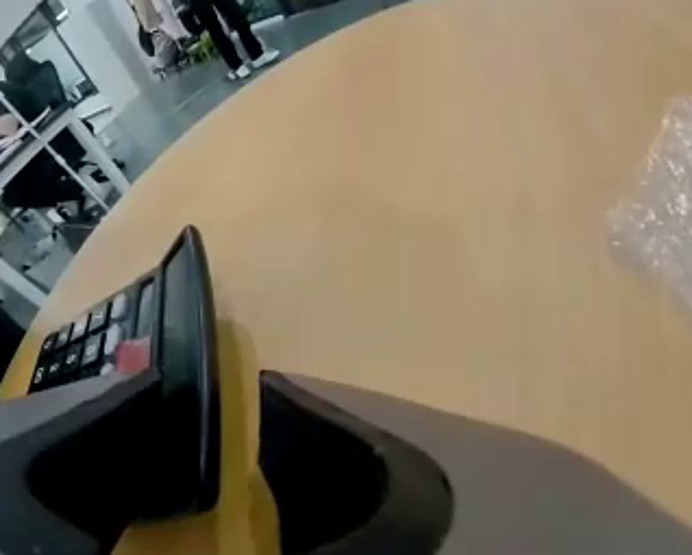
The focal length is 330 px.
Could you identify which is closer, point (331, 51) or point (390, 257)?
point (390, 257)

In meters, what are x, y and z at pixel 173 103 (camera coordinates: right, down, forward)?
(-1.630, -1.732, 2.623)

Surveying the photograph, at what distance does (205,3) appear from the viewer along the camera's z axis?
2060mm

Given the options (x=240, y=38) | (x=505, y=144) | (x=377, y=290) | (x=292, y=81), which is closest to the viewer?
(x=377, y=290)

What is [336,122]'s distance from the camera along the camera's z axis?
260 mm

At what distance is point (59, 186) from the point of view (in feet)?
4.776

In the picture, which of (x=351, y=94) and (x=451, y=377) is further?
(x=351, y=94)

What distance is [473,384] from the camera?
133mm

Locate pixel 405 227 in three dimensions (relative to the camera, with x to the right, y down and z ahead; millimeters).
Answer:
(32, -26, 182)

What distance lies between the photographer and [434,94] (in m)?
0.252

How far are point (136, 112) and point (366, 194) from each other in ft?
12.967

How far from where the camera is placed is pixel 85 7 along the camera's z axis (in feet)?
7.553

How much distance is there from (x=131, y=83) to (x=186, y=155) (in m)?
4.667

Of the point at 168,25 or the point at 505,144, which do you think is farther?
the point at 168,25

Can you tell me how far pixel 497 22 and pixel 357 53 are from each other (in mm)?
164

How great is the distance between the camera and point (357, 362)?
0.145 metres

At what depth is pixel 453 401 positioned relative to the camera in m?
0.130

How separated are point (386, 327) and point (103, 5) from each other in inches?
201.69

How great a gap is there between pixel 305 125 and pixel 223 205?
10.8 centimetres

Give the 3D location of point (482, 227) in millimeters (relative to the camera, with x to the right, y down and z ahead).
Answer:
(69, -23, 172)

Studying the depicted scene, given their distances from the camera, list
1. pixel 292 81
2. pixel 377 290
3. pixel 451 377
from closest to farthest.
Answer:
pixel 451 377, pixel 377 290, pixel 292 81

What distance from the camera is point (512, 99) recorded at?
225 mm

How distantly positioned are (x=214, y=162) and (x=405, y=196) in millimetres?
187
